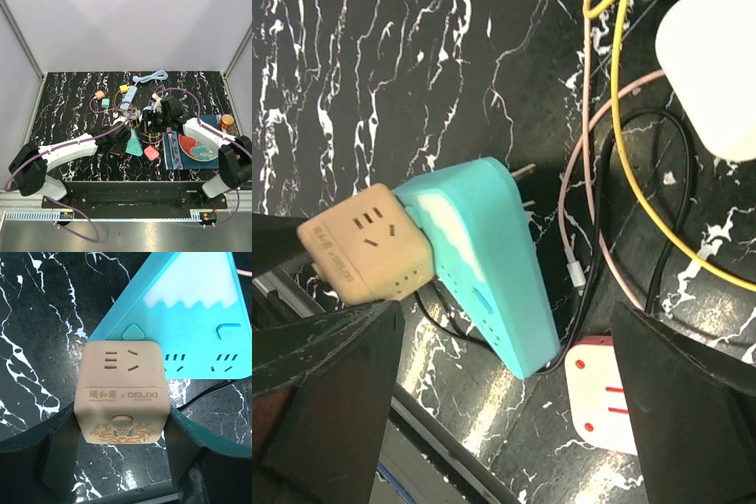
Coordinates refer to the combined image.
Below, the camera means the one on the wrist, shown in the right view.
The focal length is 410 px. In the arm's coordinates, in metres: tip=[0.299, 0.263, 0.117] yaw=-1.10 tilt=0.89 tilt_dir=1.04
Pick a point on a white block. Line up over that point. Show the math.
White block: at (745, 73)
Where the gripper would land: (607, 266)
Gap right in the picture ≈ 0.067 m
Gap up in the picture ≈ 0.083 m
Picture right, in the arm's axes = (cos(yaw), sin(yaw)) = (cos(-1.10), sin(-1.10)) = (0.454, -0.891)
Picture up, in the arm's axes = (-sin(yaw), cos(yaw)) = (0.891, 0.454)
Move = gap right × picture right + gap up × picture up = 0.067 × (0.454, -0.891) + 0.083 × (0.891, 0.454) = (0.104, -0.022) m
Target = tip + move = (0.299, 0.263) + (0.104, -0.022) = (0.403, 0.241) m
Distance to move = √(0.104² + (-0.022)²) = 0.106 m
Lined up to begin with (within 0.02 m)? 0.106 ≥ 0.02, so no
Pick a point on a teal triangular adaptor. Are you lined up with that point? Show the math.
Teal triangular adaptor: at (482, 263)
Where the gripper would land: (607, 266)
Gap right in the picture ≈ -0.037 m
Gap up in the picture ≈ 0.010 m
Picture right, in the arm's axes = (cos(yaw), sin(yaw)) = (cos(-1.10), sin(-1.10)) = (0.454, -0.891)
Picture up, in the arm's axes = (-sin(yaw), cos(yaw)) = (0.891, 0.454)
Move = gap right × picture right + gap up × picture up = -0.037 × (0.454, -0.891) + 0.010 × (0.891, 0.454) = (-0.008, 0.038) m
Target = tip + move = (0.299, 0.263) + (-0.008, 0.038) = (0.291, 0.301) m
Distance to move = √((-0.008)² + 0.038²) = 0.039 m
Lined up (within 0.02 m)? 0.039 ≥ 0.02, so no
